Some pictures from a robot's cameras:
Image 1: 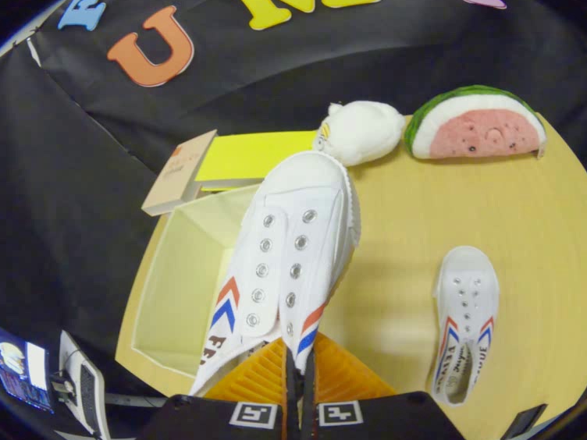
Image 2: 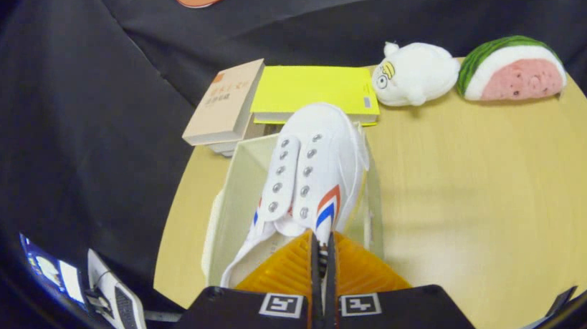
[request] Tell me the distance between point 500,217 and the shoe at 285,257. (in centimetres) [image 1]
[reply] Approx. 39.1 centimetres.
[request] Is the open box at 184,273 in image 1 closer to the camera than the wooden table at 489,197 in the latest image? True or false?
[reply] False.
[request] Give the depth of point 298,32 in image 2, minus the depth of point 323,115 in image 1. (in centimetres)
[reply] -11.3 centimetres.
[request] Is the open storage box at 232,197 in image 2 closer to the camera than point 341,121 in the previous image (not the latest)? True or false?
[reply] True.
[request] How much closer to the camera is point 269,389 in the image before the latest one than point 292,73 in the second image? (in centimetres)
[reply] 42.5 centimetres.
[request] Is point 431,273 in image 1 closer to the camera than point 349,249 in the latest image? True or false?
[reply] False.
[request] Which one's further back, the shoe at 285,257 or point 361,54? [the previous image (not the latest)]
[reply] Point 361,54.
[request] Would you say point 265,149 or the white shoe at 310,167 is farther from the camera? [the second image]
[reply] Point 265,149.
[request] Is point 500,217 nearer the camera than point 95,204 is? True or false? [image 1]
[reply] True.
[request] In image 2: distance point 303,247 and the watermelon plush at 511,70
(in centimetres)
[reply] Approx. 49.5 centimetres.
